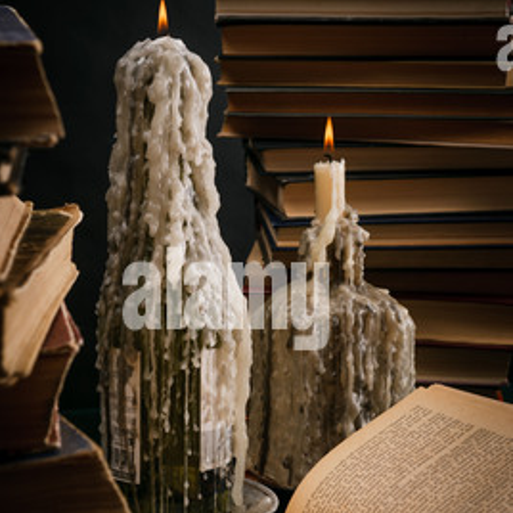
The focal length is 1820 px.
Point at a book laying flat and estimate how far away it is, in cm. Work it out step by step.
Pixel: (362, 39)
Edges: (221, 37), (496, 39)
Size in the image = √((496 - 221)² + (39 - 37)²) = 275 px
Actual size ≈ 19.4 cm
Distance = focal length × actual size / size in the image = 1820 × 19.4 / 275 = 128.4 cm
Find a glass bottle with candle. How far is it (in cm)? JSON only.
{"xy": [171, 299], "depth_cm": 106.7}
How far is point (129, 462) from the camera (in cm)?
109.1
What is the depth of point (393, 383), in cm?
113.8
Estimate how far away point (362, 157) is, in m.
1.301
